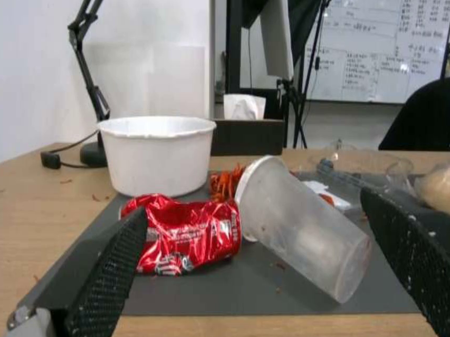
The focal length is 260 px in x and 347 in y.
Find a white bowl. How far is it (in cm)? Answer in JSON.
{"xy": [156, 153], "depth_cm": 41.4}
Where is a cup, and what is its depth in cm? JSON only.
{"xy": [284, 215], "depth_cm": 27.0}
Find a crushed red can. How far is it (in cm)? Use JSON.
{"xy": [193, 235], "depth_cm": 28.3}
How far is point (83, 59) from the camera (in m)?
0.69
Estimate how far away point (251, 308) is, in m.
0.24
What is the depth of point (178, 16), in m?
0.76
